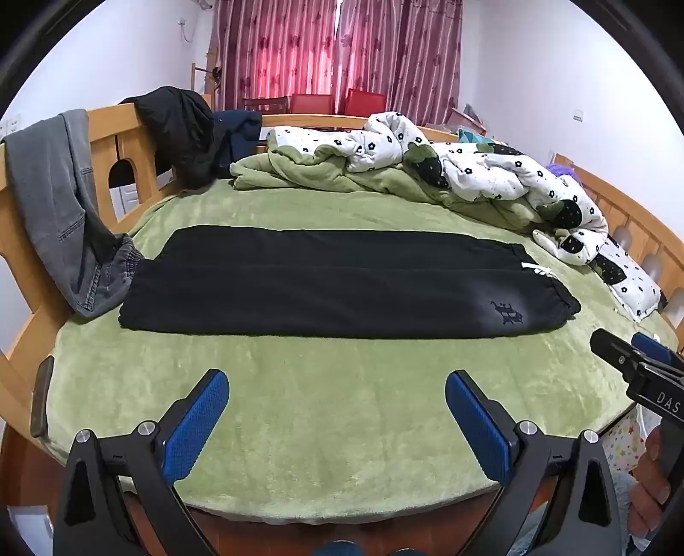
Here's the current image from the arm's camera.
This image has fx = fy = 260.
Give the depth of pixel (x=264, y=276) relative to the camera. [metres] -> about 0.432 metres
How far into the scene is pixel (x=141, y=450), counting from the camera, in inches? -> about 2.1 inches
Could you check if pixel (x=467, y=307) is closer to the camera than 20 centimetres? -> no
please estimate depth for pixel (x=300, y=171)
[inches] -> about 32.1 inches
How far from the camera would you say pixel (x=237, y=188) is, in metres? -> about 0.847 metres
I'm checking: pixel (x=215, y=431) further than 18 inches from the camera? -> no
